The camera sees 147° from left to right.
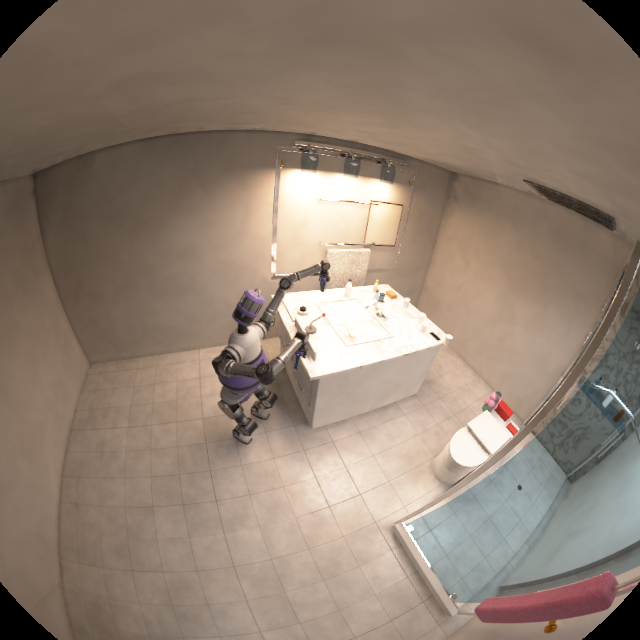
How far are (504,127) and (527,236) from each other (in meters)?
2.294

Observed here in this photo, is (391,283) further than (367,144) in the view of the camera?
Yes

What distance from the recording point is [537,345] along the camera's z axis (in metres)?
2.223

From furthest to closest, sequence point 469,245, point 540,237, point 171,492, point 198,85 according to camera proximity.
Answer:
point 469,245, point 540,237, point 171,492, point 198,85

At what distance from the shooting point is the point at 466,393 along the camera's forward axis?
9.369ft

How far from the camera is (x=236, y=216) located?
2.354m

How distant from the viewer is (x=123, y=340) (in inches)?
99.05

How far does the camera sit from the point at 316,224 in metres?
2.753

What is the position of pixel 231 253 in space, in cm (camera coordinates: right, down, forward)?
(-97.5, -73.2, 256.2)

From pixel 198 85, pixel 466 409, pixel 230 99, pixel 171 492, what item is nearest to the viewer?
pixel 198 85

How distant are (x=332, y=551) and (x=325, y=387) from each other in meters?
1.399

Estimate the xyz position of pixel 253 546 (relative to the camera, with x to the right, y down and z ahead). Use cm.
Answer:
(-51.0, 173.6, 130.2)

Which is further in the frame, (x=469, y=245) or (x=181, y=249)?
(x=469, y=245)

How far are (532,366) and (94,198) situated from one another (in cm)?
530.8

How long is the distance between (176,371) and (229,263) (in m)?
1.482

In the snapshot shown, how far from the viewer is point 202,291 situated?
266.4 centimetres

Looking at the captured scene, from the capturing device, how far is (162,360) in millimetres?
2790

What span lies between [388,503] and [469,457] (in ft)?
2.620

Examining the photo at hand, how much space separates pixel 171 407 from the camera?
2.259 meters

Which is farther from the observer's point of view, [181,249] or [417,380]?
[417,380]

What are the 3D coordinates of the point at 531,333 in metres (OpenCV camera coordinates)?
(2.612, 0.167, 2.298)

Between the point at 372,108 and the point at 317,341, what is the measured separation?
1.762 meters

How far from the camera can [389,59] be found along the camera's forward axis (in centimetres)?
41.8
